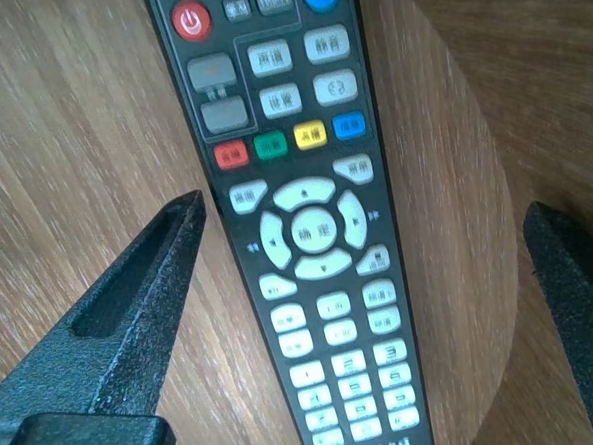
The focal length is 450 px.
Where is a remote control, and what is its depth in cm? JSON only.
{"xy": [259, 31], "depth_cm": 10.8}
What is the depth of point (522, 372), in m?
0.18
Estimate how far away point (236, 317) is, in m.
0.16
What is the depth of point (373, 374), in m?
0.15
